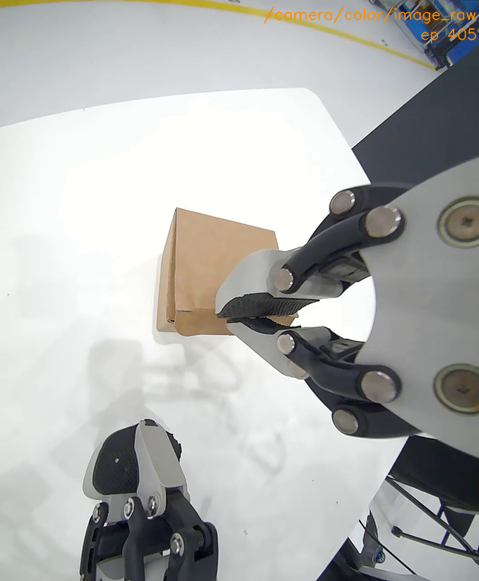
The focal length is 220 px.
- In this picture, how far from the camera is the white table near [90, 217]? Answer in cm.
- 19.9 cm or so.
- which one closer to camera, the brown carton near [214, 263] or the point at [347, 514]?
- It looks like the brown carton near [214, 263] is nearer.
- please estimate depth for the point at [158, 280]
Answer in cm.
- It's 21.5 cm away.
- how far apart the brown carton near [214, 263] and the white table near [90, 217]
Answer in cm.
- roughly 15.2 cm
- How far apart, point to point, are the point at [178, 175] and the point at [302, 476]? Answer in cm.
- About 37.2 cm apart.
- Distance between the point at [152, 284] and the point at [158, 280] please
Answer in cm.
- Around 0.7 cm, point to point.
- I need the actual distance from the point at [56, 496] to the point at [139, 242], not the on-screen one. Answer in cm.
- About 22.1 cm apart.
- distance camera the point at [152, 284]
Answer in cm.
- Looks like 21.2 cm.
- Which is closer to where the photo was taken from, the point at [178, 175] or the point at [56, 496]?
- Closer: the point at [56, 496]
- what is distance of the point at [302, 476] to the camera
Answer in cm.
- About 23.9 cm.
